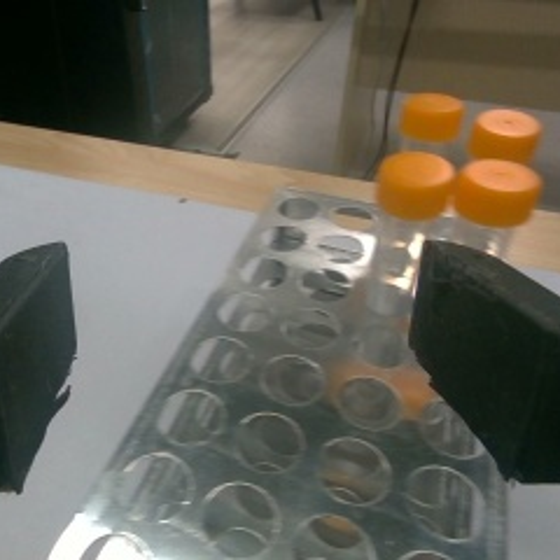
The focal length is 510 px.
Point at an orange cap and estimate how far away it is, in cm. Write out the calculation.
Location: (498, 185)
Opposite edges: (455, 188), (538, 198)
Apparent size = sqrt((538 - 455)^2 + (198 - 188)^2) = 84 px
Real size ≈ 2.3 cm
Depth = focal length * real size / apparent size = 510 * 2.3 / 84 = 14.0 cm
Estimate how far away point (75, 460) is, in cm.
22.1
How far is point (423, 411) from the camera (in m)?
0.147
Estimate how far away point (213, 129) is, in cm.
200.3
